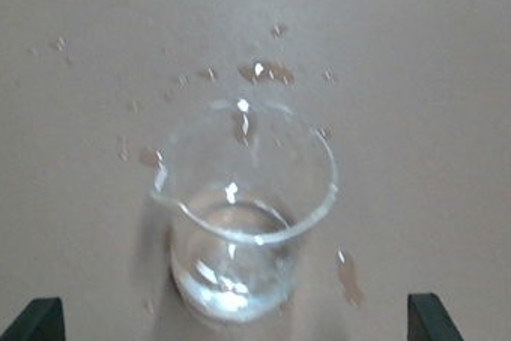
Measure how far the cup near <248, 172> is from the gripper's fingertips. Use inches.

3.3

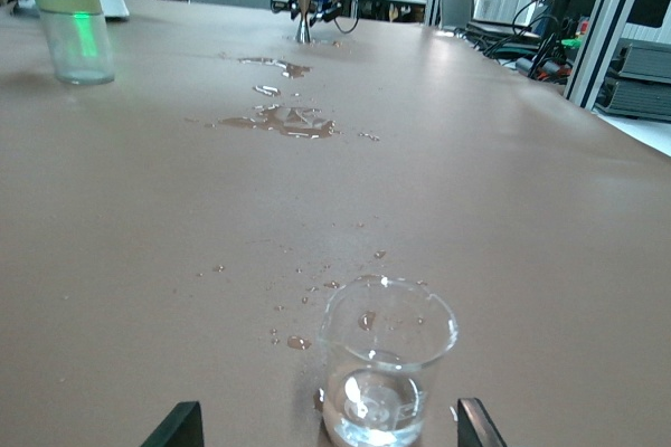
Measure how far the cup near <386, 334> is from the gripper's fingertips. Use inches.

3.4

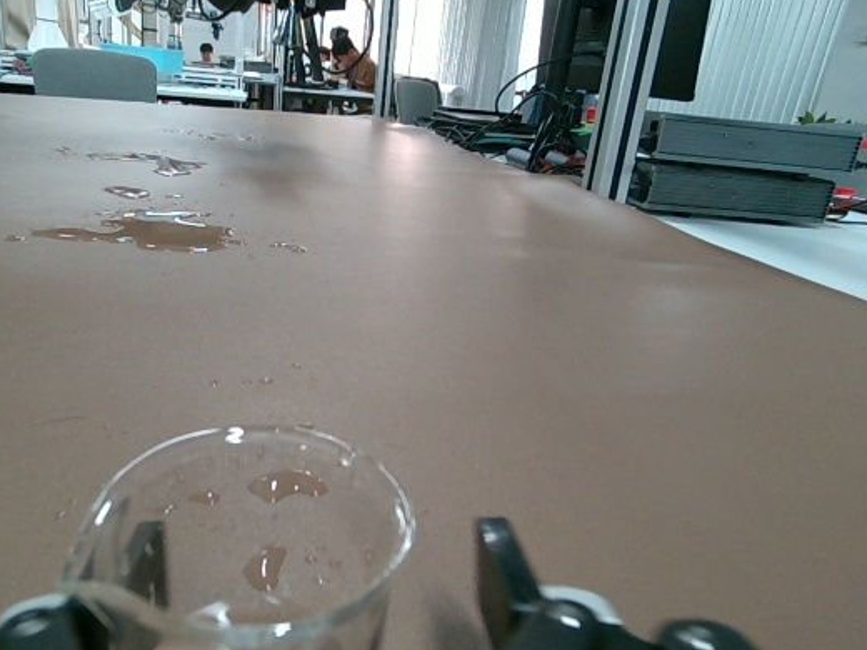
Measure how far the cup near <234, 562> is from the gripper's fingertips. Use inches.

1.1

